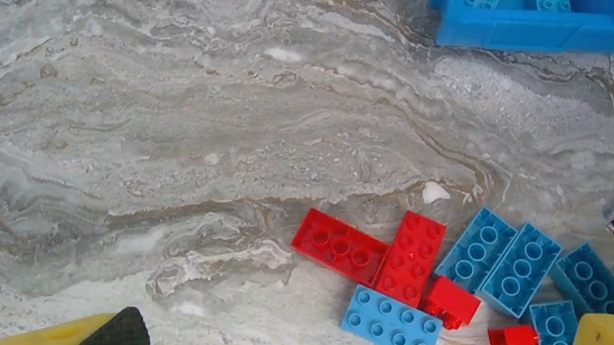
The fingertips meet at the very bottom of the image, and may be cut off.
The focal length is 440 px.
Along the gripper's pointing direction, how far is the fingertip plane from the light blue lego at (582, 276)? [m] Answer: 0.187
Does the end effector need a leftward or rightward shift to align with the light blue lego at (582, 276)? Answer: right
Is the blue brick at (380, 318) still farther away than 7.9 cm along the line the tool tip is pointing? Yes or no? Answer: Yes
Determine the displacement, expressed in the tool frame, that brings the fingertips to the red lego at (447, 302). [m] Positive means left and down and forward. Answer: [-0.062, 0.131, 0.158]
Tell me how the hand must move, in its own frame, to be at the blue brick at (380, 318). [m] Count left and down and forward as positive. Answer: [-0.018, 0.145, 0.157]
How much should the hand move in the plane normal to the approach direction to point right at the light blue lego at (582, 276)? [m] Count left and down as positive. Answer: [-0.165, 0.132]
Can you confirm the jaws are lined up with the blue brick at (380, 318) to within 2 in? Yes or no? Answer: No
